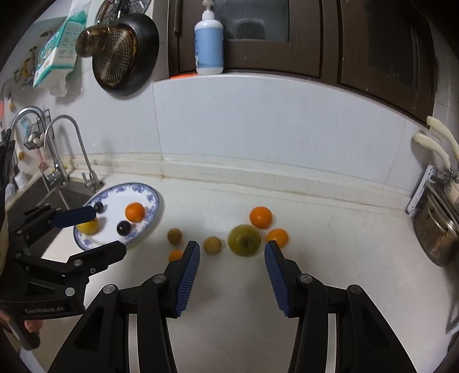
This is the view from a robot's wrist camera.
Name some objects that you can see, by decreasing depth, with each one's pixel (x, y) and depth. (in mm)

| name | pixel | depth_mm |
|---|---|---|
| silver faucet | [93, 181] | 405 |
| blue and white plate | [115, 199] | 361 |
| small orange fruit | [134, 212] | 296 |
| small orange fruit | [261, 217] | 293 |
| dark purple fruit | [123, 228] | 269 |
| yellow fruit | [174, 235] | 268 |
| small orange fruit | [280, 235] | 263 |
| yellow fruit | [213, 245] | 257 |
| green round fruit | [244, 240] | 242 |
| small orange fruit | [176, 254] | 235 |

